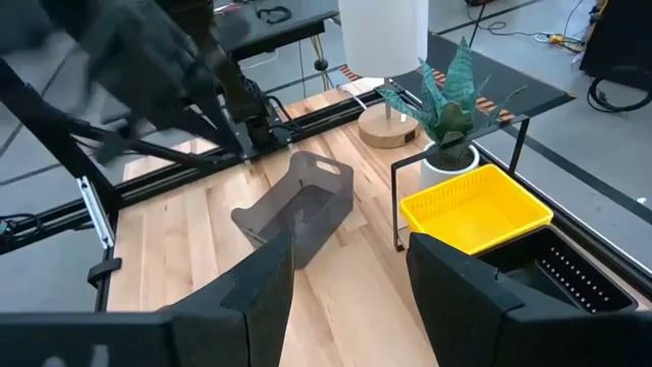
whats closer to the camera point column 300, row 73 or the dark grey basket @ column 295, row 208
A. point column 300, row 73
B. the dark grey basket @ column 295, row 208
B
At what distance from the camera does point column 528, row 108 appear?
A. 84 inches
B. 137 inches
A
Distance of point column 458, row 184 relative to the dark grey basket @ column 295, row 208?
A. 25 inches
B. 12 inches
B
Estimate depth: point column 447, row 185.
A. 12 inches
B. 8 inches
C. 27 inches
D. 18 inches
D
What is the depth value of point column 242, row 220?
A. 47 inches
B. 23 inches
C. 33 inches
B
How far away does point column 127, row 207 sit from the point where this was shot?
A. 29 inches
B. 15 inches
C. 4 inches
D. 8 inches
A
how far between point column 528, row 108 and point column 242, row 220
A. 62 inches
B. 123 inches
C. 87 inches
C
